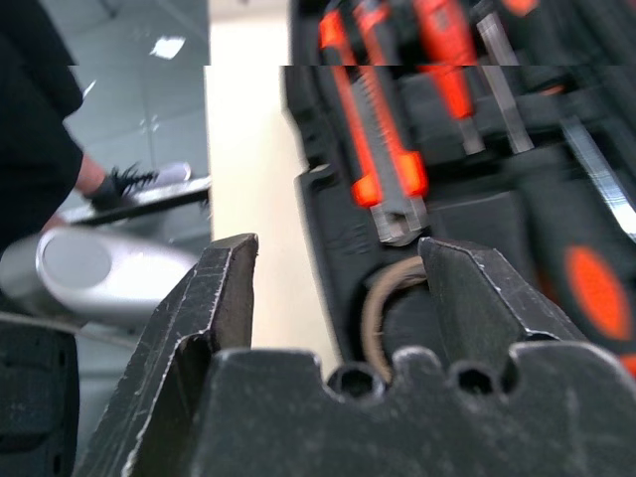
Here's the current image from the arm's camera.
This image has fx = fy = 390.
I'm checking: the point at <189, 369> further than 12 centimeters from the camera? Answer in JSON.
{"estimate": false}

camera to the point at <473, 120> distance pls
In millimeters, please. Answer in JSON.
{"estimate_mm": 175}

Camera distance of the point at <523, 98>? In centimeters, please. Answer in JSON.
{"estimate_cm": 17.6}

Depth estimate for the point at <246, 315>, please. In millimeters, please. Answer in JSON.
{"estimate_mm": 94}

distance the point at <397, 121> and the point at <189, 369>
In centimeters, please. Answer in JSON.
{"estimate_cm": 14.9}

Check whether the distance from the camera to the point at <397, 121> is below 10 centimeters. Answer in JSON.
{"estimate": false}

